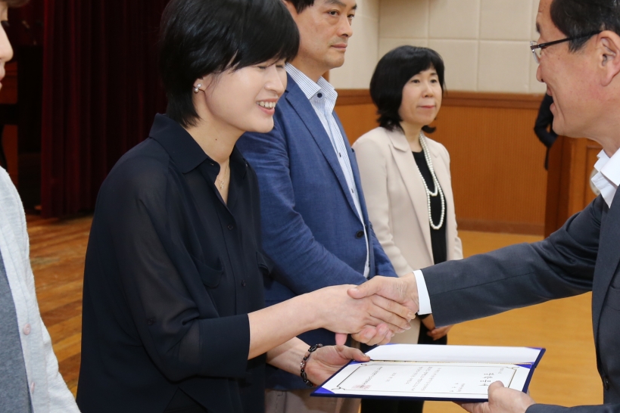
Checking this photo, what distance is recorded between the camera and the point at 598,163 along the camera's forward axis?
58.9 inches

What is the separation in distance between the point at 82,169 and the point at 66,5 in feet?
4.82

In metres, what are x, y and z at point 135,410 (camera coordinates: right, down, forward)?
(-0.31, 0.36, 1.62)

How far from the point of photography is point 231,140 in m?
1.80

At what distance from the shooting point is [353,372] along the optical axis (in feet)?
5.61

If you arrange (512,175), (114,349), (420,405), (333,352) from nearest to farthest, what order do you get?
(114,349), (333,352), (420,405), (512,175)

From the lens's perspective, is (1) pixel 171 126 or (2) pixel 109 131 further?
(2) pixel 109 131

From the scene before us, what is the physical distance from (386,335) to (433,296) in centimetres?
15

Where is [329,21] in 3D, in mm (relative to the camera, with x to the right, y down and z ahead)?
(53, -500, 2360)

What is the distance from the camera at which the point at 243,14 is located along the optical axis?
5.68 feet

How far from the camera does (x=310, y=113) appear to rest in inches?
90.0

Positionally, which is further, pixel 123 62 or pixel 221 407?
pixel 123 62

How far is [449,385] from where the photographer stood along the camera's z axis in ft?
5.01

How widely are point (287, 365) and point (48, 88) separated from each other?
6.37 metres

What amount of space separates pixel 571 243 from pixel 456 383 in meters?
0.56

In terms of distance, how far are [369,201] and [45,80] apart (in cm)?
561

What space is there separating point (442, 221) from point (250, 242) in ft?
4.67

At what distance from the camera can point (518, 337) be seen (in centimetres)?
509

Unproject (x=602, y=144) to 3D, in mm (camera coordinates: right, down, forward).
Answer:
(509, -109, 1511)

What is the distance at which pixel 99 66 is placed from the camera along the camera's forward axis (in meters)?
8.17

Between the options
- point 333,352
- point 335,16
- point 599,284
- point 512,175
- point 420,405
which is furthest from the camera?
point 512,175

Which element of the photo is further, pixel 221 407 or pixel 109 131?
pixel 109 131

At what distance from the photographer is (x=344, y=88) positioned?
7.10 m
